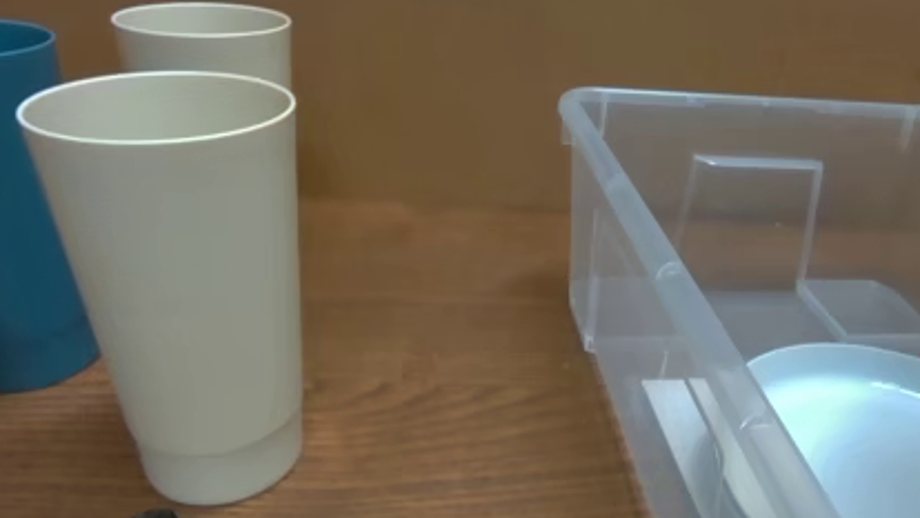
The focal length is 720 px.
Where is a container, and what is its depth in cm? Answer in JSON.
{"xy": [794, 223], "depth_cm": 49.5}
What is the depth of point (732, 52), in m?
0.564
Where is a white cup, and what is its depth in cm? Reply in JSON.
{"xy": [161, 145], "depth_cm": 22.3}
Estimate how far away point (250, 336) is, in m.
0.276
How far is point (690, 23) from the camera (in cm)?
55.0
